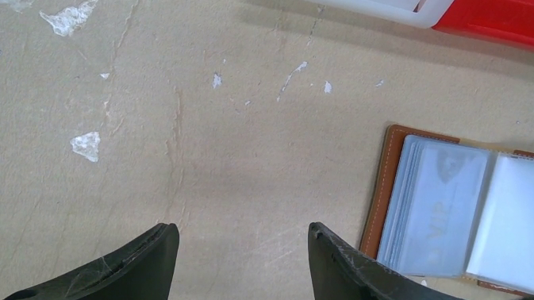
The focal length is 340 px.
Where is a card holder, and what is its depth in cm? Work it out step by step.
Location: (479, 217)
Edges: (467, 276), (493, 145)
Size in the image = √((493 - 467)² + (276 - 145)²) = 134 px
True size ≈ 9.8 cm
Distance from the camera = focal length · true size / size in the image = 340 · 9.8 / 134 = 24.9 cm
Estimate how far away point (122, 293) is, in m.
0.087
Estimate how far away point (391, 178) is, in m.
0.230
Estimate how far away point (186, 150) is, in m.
0.209
